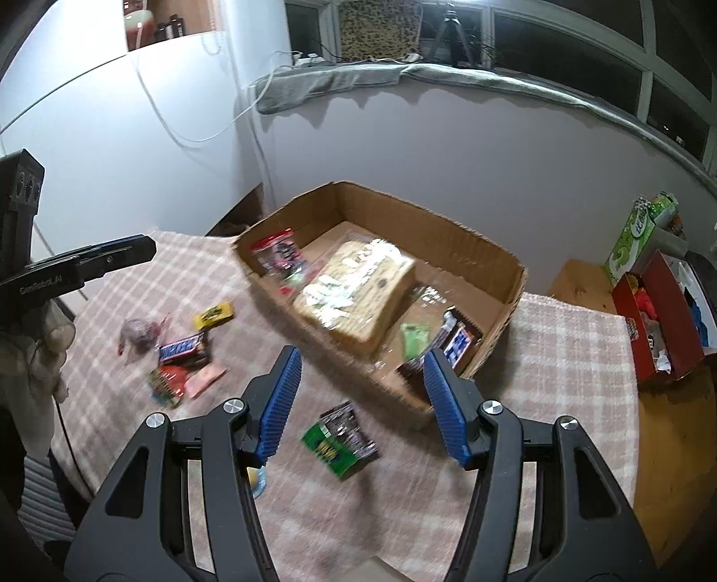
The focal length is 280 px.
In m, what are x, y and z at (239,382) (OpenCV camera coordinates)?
(-0.112, 0.094, 0.231)

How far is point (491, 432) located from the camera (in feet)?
0.219

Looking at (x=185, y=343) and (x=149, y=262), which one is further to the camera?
(x=149, y=262)

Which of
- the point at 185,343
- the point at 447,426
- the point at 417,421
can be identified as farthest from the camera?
the point at 185,343

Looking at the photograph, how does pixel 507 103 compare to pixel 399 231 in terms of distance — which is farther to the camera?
pixel 507 103

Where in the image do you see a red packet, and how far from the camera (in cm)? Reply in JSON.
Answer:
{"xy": [278, 255], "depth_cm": 28.4}

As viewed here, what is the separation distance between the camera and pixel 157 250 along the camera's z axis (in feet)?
1.285

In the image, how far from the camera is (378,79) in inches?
19.15

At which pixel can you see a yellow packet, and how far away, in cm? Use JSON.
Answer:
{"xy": [215, 314], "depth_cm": 27.9}

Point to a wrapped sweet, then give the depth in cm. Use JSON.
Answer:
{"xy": [137, 336], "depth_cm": 23.9}

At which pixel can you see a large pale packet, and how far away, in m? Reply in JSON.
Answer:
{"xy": [359, 291], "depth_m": 0.244}

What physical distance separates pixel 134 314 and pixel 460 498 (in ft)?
1.441

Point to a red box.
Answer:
[663,323]

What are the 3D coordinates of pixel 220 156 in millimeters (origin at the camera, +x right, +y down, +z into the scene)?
(-370, -336, 614)

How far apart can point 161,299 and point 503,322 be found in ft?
1.322

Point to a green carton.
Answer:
(637, 233)

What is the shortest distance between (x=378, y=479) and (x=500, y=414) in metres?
0.147

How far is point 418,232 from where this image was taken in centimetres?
29.7

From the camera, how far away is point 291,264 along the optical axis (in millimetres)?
278

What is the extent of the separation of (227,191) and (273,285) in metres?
0.534

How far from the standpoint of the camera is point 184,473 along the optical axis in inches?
2.23

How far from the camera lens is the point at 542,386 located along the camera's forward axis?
7.79 inches

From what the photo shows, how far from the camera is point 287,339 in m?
0.261
